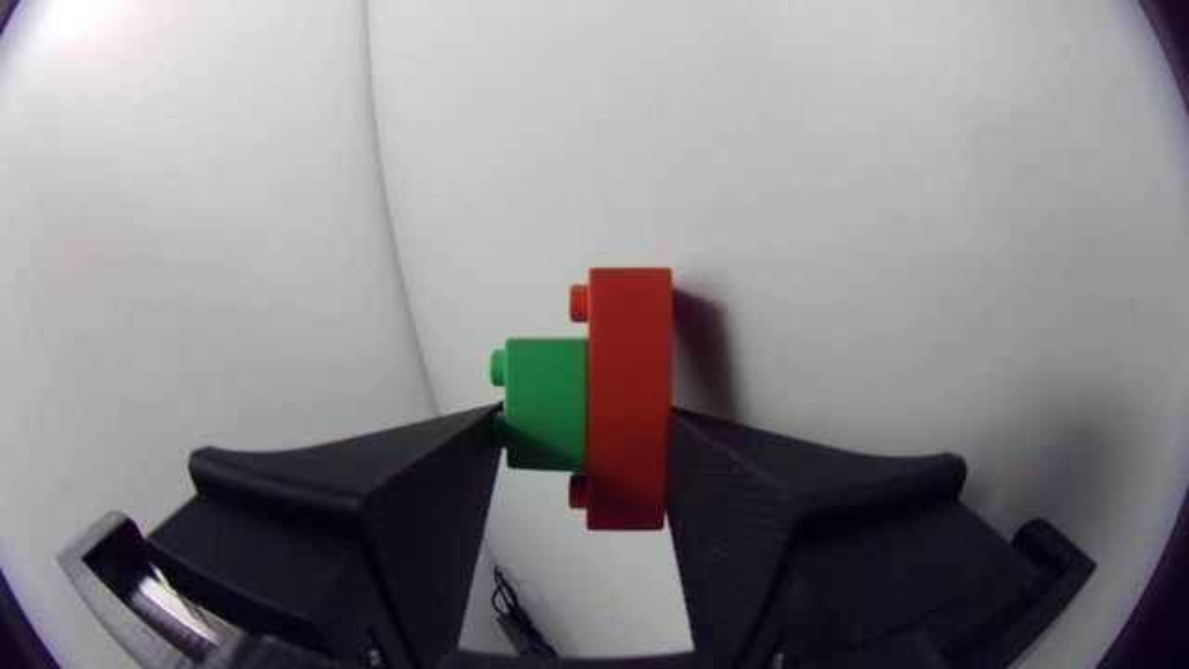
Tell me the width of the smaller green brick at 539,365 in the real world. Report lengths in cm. 1.7
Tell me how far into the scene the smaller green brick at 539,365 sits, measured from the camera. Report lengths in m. 0.091
